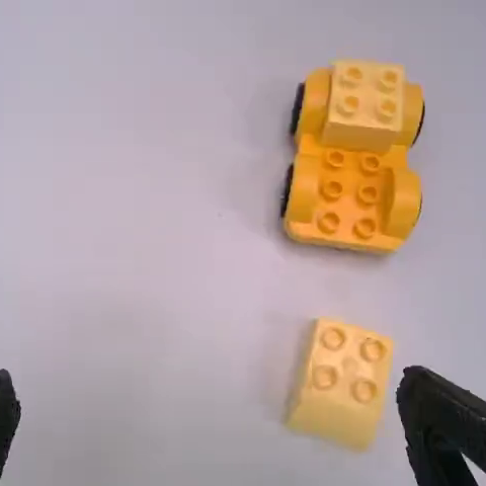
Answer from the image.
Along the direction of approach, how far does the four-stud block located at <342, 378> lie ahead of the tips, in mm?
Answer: 46 millimetres
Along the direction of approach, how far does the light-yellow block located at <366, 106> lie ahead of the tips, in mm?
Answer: 112 millimetres
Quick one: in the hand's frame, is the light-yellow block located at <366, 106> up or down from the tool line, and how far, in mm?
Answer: up: 52 millimetres
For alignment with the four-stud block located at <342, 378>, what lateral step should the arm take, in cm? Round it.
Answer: right: 5 centimetres
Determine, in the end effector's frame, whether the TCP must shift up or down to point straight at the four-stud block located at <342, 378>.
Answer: down
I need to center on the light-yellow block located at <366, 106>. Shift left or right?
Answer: right
